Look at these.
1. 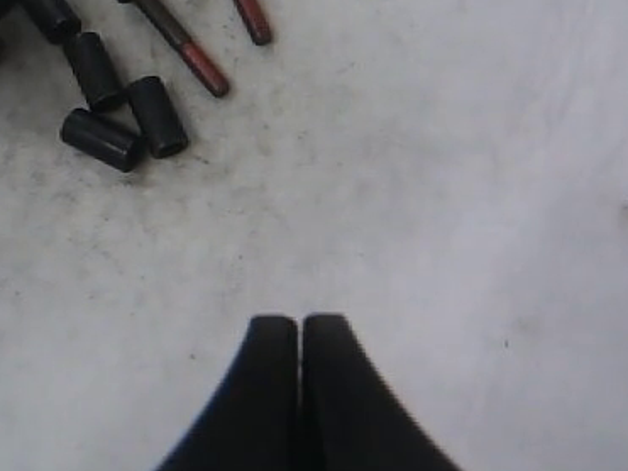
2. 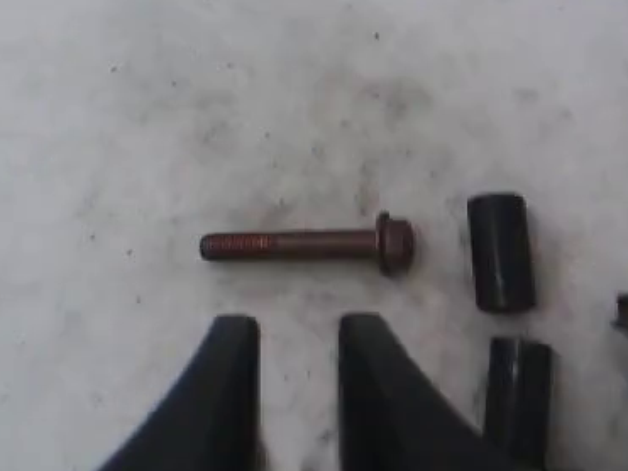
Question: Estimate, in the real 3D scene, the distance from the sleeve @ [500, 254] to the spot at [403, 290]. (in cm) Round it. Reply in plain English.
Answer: The spot at [403, 290] lies at a distance from the sleeve @ [500, 254] of about 4 centimetres.

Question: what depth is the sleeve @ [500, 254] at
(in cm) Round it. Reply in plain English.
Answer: From the lens, the sleeve @ [500, 254] is about 27 centimetres away.

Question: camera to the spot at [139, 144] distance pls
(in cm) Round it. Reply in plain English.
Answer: The spot at [139, 144] is at a depth of 34 centimetres.

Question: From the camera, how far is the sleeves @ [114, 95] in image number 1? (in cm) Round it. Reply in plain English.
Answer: The sleeves @ [114, 95] in image number 1 has a depth from the camera of 37 centimetres.

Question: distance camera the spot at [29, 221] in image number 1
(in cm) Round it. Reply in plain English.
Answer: In camera coordinates, the spot at [29, 221] in image number 1 has a depth of 38 centimetres.

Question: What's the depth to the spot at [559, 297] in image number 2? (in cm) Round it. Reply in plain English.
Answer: The depth at the spot at [559, 297] in image number 2 is 28 centimetres.

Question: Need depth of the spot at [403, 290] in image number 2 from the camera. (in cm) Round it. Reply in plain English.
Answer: By my estimate, the spot at [403, 290] in image number 2 is 30 centimetres from the camera.

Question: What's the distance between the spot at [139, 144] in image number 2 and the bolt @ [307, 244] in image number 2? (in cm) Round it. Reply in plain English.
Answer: A straight line from the spot at [139, 144] in image number 2 to the bolt @ [307, 244] in image number 2 would be 9 centimetres long.

